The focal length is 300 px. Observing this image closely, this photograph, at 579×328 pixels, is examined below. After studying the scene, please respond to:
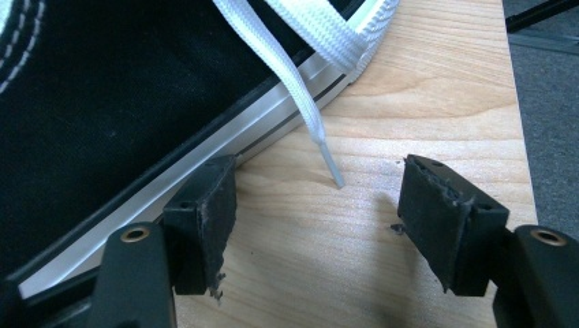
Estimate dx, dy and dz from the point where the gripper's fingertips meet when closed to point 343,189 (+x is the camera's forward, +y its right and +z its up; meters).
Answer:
(0.002, 0.012, -0.001)

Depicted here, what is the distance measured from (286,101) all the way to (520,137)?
101 mm

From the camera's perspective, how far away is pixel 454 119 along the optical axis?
0.13 m

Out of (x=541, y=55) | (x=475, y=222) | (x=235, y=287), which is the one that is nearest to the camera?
(x=475, y=222)

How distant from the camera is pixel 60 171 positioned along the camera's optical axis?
7.2 centimetres

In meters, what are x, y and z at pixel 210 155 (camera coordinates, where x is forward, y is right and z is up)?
(0.084, -0.022, 0.003)

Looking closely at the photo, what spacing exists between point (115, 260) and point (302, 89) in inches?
2.73

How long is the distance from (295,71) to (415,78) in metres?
0.07

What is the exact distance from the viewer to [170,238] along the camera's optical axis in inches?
2.58

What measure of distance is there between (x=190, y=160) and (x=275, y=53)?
0.131 ft

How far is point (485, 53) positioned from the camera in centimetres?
14.8

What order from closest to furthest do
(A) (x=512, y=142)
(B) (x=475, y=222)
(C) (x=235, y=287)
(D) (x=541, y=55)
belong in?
(B) (x=475, y=222) < (C) (x=235, y=287) < (A) (x=512, y=142) < (D) (x=541, y=55)

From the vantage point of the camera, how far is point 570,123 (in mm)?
849

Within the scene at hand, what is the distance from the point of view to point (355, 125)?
0.13 metres

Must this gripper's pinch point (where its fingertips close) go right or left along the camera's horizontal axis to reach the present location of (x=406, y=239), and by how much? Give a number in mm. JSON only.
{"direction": "right", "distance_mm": 33}

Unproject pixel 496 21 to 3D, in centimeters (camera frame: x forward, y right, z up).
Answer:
(16.0, 11.3, 7.8)

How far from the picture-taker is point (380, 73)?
143 mm

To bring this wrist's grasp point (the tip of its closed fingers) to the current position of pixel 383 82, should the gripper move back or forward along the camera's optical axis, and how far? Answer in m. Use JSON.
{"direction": "forward", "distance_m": 0.028}

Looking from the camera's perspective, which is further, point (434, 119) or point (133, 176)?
point (434, 119)

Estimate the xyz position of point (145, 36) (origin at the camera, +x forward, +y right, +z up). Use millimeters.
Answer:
(71, -35, 31)

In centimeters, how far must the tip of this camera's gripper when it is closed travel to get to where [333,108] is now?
4.1

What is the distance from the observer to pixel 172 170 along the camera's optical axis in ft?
0.29

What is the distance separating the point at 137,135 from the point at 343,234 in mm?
74

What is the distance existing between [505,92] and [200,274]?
0.493 ft

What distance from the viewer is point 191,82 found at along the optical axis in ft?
0.27

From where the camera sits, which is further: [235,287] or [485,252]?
[235,287]

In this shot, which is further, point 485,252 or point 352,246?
point 352,246
